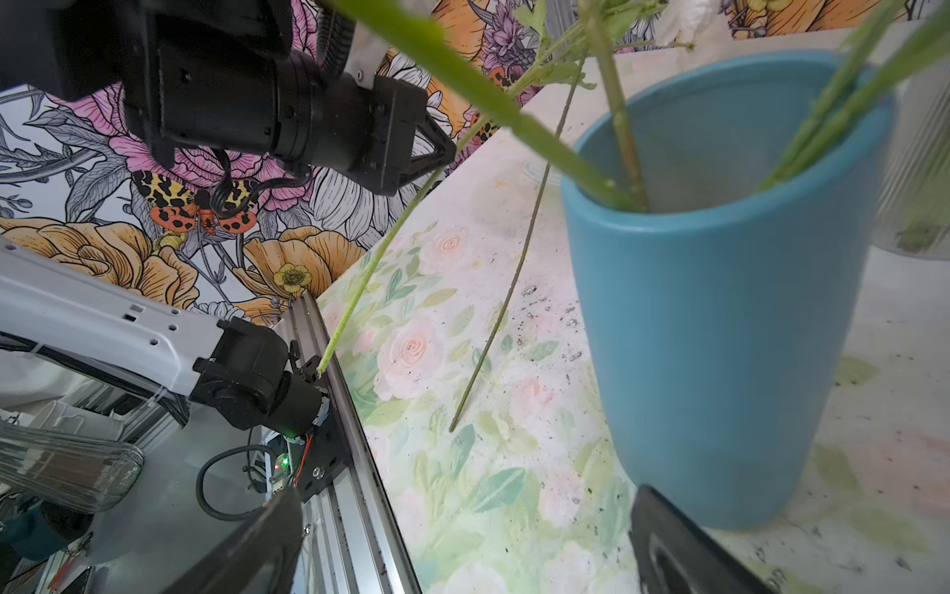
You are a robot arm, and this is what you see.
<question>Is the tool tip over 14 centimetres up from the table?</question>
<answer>Yes</answer>
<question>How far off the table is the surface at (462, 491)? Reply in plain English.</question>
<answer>Relative to the table, the height of the surface at (462, 491) is 0.0 centimetres.</answer>
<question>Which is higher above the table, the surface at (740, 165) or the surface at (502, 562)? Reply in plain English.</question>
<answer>The one that's higher is the surface at (740, 165).</answer>
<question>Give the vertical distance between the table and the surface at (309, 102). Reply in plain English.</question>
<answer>The surface at (309, 102) is 25.7 centimetres above the table.</answer>
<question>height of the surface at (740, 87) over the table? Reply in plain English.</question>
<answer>Relative to the table, the height of the surface at (740, 87) is 21.0 centimetres.</answer>
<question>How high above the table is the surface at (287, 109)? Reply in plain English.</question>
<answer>Measured up from the table, the surface at (287, 109) is at 26.1 centimetres.</answer>
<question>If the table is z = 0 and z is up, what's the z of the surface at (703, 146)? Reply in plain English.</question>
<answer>Relative to the table, the height of the surface at (703, 146) is 19.6 centimetres.</answer>
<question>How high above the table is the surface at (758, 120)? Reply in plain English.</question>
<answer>The surface at (758, 120) is 20.2 centimetres above the table.</answer>
